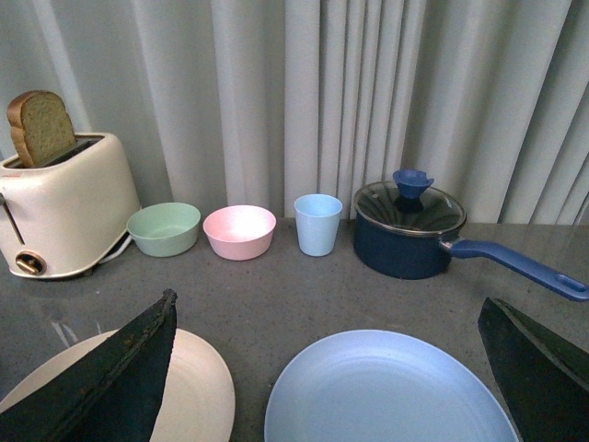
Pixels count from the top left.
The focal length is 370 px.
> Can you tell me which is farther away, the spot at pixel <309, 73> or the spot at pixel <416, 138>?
The spot at pixel <416, 138> is farther.
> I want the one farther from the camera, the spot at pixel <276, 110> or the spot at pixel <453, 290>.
That would be the spot at pixel <276, 110>.
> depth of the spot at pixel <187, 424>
Close to 33.9 centimetres.
